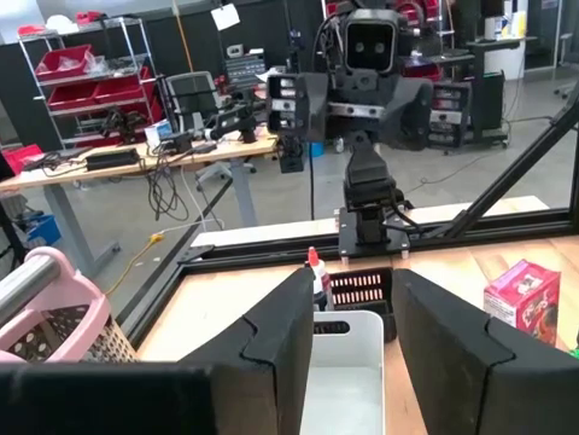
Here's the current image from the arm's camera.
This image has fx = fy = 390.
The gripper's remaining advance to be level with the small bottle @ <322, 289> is 14 inches.
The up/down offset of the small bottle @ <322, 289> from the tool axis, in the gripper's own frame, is 8 inches down.
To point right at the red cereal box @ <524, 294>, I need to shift 7 inches right and 6 inches down.
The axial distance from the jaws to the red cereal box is 9 inches.
